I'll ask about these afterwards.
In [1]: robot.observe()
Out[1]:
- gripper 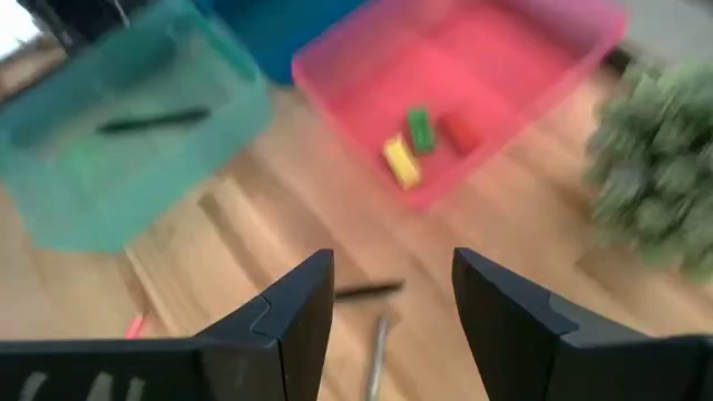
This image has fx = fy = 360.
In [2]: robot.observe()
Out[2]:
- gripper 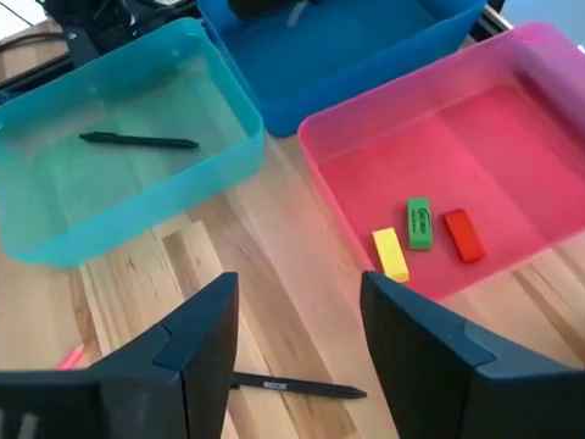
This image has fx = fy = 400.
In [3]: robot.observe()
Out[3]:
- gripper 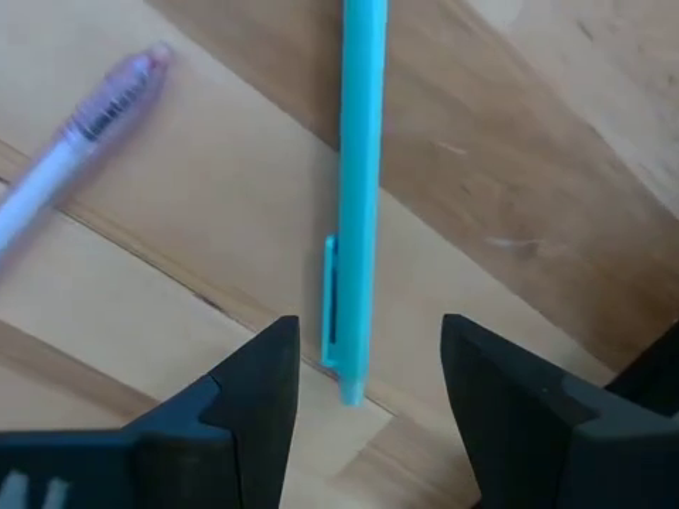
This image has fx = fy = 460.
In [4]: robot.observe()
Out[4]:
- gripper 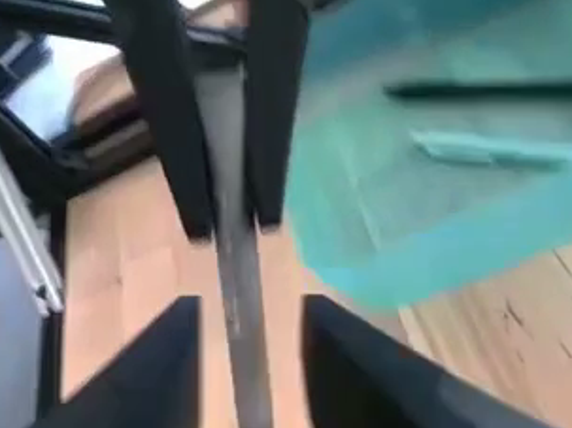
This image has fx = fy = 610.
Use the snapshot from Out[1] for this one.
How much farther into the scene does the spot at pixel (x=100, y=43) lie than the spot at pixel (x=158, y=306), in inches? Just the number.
2.4
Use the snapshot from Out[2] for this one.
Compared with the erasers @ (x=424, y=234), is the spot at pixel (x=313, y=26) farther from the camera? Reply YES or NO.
YES.
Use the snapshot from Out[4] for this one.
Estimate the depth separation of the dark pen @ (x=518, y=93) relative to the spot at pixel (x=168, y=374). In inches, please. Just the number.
12.1
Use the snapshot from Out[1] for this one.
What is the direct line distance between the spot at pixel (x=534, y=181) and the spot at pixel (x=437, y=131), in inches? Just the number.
4.2
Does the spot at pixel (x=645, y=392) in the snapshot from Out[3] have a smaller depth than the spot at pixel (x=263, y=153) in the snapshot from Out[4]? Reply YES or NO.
NO.
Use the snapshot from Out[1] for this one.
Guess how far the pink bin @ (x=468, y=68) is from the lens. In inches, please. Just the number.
15.6
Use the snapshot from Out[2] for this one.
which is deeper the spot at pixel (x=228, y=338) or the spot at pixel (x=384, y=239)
spot at pixel (x=384, y=239)
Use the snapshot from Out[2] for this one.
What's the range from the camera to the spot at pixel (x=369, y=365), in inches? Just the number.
13.0
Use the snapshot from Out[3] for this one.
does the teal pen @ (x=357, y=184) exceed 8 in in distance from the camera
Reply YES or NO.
NO.
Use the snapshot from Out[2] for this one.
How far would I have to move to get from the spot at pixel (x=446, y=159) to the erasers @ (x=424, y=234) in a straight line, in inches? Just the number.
3.5
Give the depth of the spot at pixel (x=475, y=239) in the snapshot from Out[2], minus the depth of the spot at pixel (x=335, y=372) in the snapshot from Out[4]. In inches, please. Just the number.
10.6
